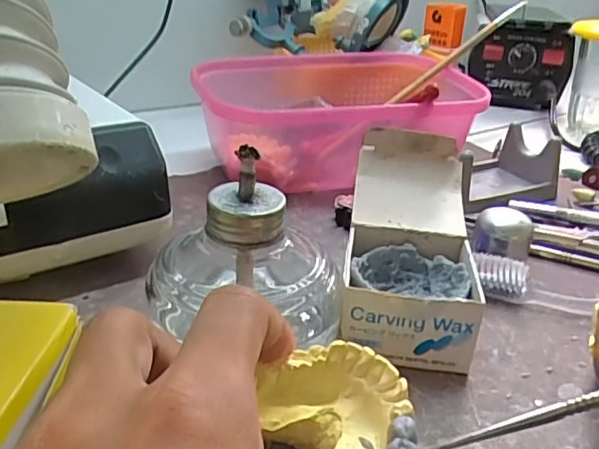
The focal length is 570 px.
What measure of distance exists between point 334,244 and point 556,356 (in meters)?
0.127

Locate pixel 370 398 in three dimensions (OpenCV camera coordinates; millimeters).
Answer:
(23, 55, 182)

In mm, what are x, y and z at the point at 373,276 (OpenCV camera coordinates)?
(34, 24, 263)

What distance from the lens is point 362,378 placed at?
0.607ft

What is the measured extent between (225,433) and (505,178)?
35.6cm

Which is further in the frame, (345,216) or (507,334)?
(345,216)

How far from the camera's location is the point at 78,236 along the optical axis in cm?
25.5

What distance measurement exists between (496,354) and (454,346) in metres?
0.032

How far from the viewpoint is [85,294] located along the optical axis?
264 mm

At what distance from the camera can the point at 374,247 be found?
10.36 inches

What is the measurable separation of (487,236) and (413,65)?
20.9cm

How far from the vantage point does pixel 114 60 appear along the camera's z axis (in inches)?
24.58

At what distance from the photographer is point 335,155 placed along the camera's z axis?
15.19 inches

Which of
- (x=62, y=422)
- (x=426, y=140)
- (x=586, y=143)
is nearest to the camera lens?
(x=62, y=422)

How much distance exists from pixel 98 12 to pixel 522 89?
0.444 metres

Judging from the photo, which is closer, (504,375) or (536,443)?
(536,443)

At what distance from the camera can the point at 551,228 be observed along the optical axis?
34.1 centimetres

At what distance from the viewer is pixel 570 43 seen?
586 mm

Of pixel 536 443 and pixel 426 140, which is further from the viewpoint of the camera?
pixel 426 140

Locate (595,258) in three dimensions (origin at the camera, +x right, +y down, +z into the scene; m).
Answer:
(0.164, 0.019, 0.318)

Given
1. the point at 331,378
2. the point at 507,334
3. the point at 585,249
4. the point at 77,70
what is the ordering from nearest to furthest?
the point at 331,378, the point at 507,334, the point at 585,249, the point at 77,70

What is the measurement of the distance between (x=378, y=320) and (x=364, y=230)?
0.055m

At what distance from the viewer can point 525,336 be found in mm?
256
